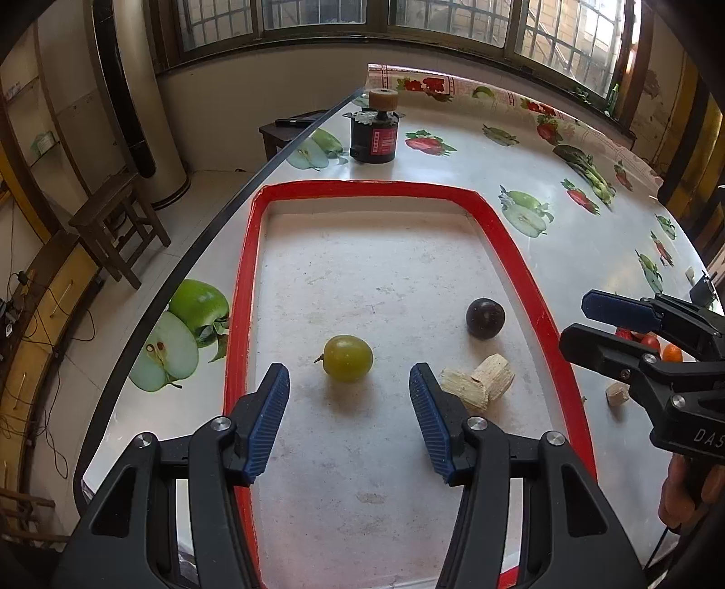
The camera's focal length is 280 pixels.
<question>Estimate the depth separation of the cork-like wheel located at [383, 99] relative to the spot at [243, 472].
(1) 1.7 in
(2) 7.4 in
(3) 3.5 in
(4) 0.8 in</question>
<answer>(2) 7.4 in</answer>
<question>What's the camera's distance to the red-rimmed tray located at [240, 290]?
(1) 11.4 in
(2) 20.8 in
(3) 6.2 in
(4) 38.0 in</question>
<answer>(3) 6.2 in</answer>
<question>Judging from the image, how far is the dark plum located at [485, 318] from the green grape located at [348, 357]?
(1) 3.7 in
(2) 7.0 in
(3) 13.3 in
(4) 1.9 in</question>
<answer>(1) 3.7 in</answer>
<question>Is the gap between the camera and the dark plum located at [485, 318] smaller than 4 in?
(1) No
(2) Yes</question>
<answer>(1) No</answer>
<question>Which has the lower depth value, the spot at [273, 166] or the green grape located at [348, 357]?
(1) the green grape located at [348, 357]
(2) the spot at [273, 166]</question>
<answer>(1) the green grape located at [348, 357]</answer>
